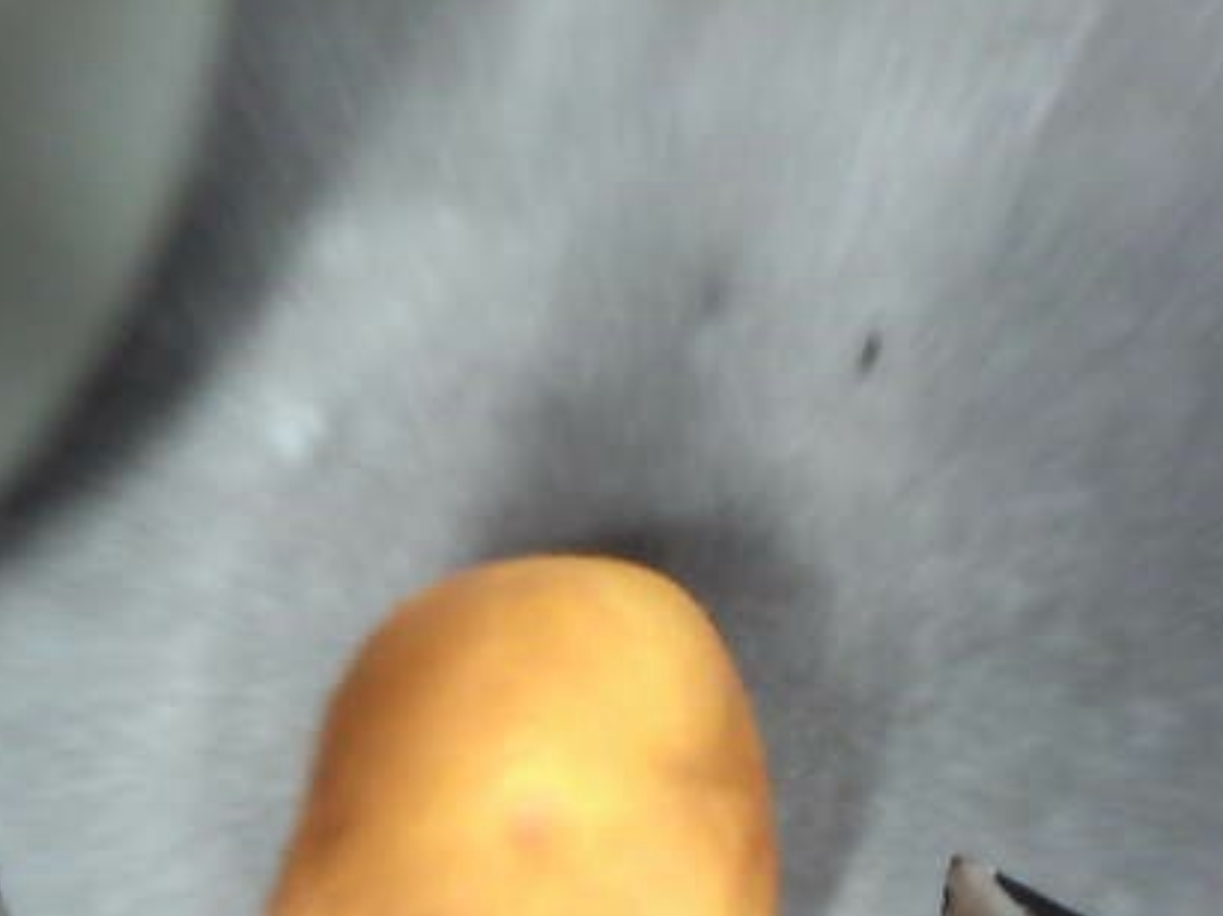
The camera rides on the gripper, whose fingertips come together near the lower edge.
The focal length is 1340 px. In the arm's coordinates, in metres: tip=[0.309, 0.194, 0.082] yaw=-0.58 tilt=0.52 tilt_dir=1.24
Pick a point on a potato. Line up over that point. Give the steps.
Potato: pixel (523, 908)
Going straight down, the gripper lands at: (494, 884)
Offset right in the picture ≈ 0.003 m
Offset up in the picture ≈ -0.003 m
Picture right, in the arm's axes = (cos(yaw), sin(yaw)) = (cos(-0.58), sin(-0.58)) = (0.836, -0.548)
Picture up, in the arm's axes = (-sin(yaw), cos(yaw)) = (0.548, 0.836)
Move = offset right · picture right + offset up · picture up = 0.003 · (0.836, -0.548) + (-0.003) · (0.548, 0.836) = (0.001, -0.004) m
New position = tip + move = (0.309, 0.194) + (0.001, -0.004) = (0.310, 0.190) m
Length of the move = √(0.001² + (-0.004)²) = 0.004 m
Already lined up (within 0.02 m)? 0.004 < 0.02, so yes
